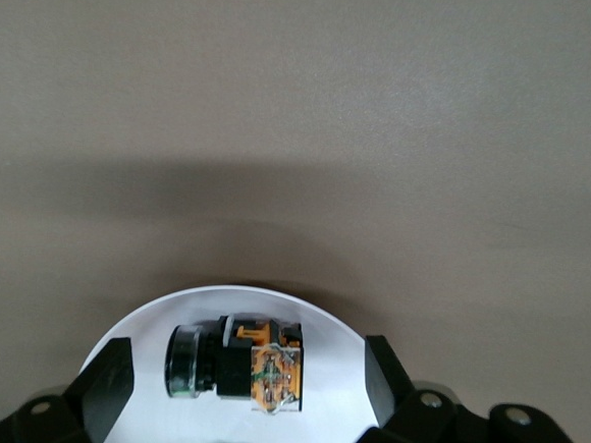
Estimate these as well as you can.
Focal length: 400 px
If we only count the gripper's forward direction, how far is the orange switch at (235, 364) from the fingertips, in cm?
The fingertips would draw level with the orange switch at (235, 364) after a forward move of 2.1 cm.
